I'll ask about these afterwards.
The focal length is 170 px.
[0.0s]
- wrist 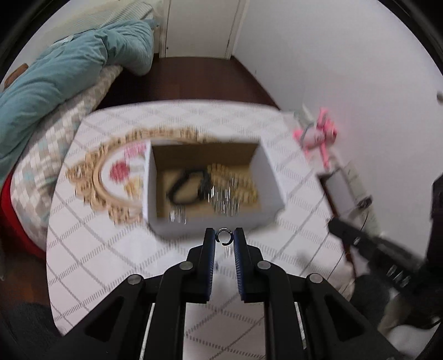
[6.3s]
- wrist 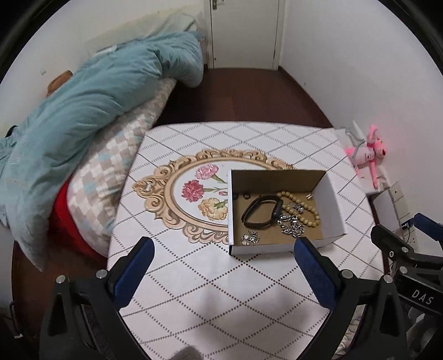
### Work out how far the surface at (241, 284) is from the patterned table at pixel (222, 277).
3.4 centimeters

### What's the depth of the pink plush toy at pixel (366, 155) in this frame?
61.8 centimeters

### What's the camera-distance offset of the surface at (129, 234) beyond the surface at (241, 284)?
4.2 centimeters

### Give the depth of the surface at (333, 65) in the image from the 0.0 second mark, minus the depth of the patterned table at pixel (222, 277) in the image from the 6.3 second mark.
33.6 centimeters

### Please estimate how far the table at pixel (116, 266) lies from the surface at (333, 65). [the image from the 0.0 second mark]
114.1 centimeters

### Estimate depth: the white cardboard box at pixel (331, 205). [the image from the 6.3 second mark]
24.8 centimeters

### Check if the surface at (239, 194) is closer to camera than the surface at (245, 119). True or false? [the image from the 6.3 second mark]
true

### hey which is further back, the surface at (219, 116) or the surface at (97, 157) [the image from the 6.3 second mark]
the surface at (219, 116)

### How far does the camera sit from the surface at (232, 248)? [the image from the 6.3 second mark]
21.5 centimeters

